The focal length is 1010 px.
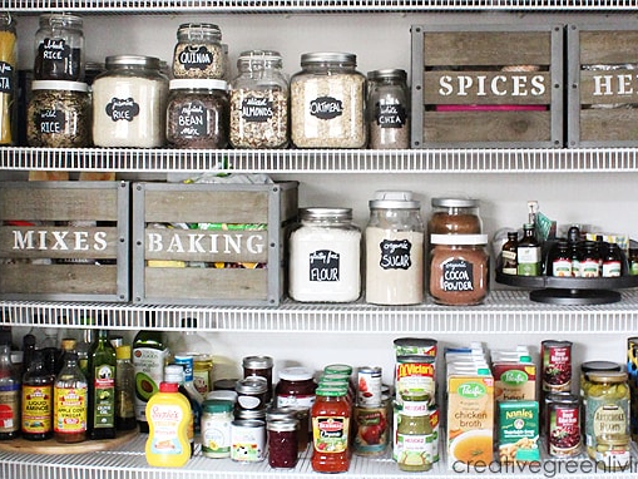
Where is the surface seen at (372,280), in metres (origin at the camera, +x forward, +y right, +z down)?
(2.19, 0.12, 0.09)

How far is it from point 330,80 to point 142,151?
43 cm

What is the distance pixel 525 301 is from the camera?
7.41 feet

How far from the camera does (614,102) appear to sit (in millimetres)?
2119

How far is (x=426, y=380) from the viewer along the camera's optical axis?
2169 millimetres

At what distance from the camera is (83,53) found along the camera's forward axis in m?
2.29

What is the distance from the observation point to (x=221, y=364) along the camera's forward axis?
2.49m

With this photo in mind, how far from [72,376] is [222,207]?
1.64 ft

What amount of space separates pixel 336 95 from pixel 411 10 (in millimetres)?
300

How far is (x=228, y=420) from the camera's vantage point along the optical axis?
7.32 ft

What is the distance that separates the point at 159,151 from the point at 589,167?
0.93 m

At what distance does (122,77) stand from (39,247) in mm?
415

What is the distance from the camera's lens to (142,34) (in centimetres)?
245

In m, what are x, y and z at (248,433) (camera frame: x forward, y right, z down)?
(2.20, -0.15, 0.42)

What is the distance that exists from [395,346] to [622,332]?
49cm

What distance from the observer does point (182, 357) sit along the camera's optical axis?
2354 mm

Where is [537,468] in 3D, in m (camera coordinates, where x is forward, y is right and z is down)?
(2.14, 0.46, 0.49)

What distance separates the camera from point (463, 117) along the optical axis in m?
2.14
